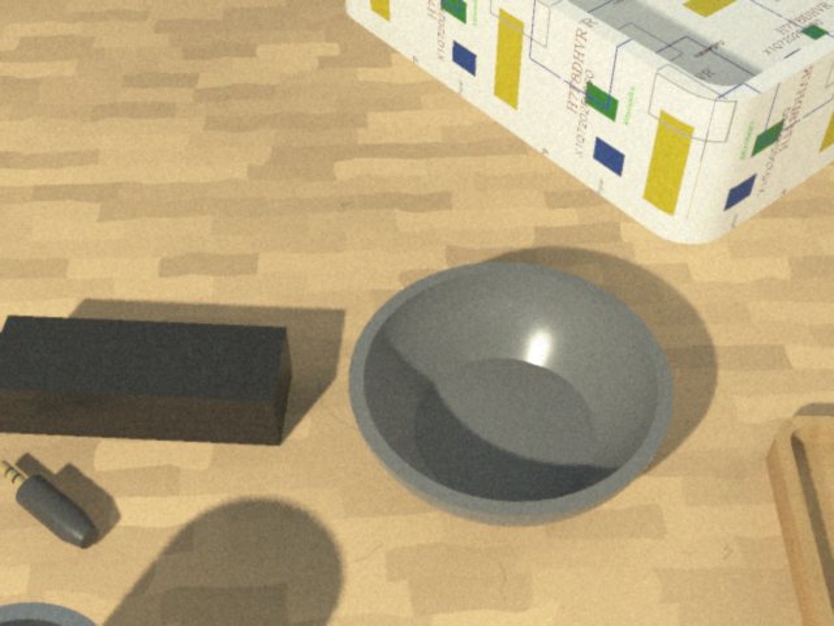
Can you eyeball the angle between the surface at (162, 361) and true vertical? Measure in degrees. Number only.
90

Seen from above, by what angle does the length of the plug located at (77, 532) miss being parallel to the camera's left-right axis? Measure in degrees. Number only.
38

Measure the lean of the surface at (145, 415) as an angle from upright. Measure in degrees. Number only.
0

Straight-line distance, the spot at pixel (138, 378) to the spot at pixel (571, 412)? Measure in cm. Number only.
13.3

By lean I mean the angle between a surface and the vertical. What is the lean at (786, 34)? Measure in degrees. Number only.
90

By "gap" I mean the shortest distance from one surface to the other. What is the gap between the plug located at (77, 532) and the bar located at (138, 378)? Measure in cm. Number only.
1.4

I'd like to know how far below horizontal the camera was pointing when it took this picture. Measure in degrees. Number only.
48

